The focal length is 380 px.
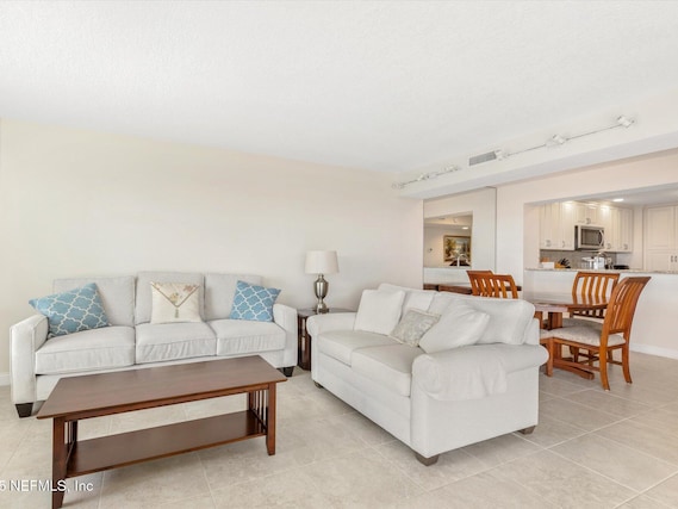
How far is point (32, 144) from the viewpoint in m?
3.61

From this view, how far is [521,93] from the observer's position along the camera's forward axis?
2.81 m

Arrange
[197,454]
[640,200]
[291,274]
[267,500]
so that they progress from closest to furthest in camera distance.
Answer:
[267,500], [197,454], [291,274], [640,200]

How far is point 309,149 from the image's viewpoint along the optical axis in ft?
14.3

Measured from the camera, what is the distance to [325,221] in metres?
5.05

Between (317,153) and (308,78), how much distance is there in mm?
1892

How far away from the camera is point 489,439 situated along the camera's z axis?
2.42 metres

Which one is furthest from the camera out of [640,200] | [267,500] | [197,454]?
[640,200]

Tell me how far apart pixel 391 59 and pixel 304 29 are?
0.59 meters

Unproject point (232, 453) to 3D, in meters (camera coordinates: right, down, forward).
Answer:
(-0.64, 1.20, 2.32)

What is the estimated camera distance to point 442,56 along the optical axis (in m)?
2.32

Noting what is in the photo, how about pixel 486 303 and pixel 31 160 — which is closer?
pixel 486 303

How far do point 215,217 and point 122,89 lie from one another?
67.5 inches

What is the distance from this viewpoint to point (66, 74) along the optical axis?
262cm

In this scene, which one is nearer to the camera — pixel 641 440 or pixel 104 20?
pixel 104 20

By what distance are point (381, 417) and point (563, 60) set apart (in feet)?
8.23

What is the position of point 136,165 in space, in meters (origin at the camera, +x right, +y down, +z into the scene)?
(-2.11, -0.93, 4.01)

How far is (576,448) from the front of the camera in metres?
2.36

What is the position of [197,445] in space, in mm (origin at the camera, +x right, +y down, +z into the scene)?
(-771, 1037, 2093)

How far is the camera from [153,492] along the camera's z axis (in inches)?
75.8

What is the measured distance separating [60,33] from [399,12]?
187 cm

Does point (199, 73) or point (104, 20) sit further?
point (199, 73)

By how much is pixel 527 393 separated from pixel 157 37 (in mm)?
3110
